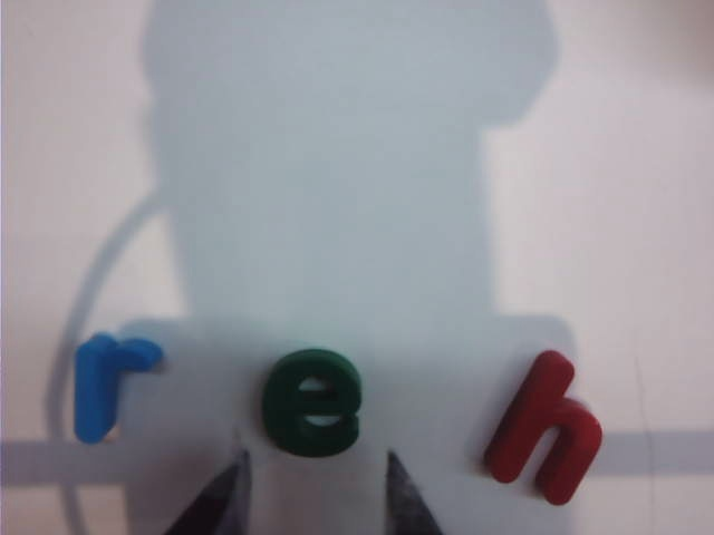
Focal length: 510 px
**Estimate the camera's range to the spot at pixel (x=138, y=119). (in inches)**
Approximately 4.2 inches.

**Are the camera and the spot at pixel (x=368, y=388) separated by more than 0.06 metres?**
Yes.

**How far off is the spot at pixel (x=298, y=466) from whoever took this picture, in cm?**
Approximately 12.0 centimetres.

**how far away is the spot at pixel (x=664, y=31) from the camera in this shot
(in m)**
Approximately 0.107 metres.

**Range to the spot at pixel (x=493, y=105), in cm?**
Approximately 10.9 centimetres.

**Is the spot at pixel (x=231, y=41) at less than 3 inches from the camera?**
No.

